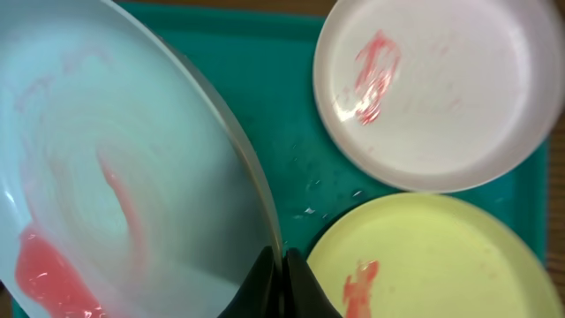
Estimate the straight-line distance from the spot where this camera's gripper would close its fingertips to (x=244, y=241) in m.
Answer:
0.019

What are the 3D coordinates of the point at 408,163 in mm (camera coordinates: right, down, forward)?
(101, 5, 225)

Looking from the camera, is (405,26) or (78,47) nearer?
(78,47)

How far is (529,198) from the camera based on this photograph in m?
0.227

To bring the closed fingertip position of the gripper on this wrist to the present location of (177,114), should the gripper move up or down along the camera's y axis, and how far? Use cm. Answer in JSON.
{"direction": "up", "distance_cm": 5.1}

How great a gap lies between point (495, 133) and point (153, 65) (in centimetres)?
24.7

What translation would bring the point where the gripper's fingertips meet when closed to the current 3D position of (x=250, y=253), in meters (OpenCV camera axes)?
(-0.011, 0.001, 0.013)

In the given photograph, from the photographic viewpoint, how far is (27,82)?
121mm

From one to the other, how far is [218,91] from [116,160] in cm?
14.7

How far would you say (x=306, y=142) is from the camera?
0.242 m

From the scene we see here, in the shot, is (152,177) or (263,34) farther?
(263,34)

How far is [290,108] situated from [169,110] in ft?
0.491

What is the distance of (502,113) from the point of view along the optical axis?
0.224 m

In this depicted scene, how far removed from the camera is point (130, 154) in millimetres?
116

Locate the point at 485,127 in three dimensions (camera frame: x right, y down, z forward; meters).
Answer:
(0.163, -0.024, 0.224)

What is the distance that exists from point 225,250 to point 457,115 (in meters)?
0.213

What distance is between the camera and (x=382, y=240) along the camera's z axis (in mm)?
224

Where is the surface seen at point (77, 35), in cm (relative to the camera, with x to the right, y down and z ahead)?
(-7.9, -4.7, 11.0)

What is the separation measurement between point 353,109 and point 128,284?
7.50 inches

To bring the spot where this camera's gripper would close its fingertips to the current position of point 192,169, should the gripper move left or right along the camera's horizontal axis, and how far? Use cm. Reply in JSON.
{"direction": "left", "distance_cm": 3.3}

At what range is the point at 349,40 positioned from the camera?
0.232 meters

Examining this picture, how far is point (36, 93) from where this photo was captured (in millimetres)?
122

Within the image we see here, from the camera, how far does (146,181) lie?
0.382 feet

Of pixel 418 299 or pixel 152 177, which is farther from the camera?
pixel 418 299

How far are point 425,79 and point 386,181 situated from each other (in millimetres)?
91
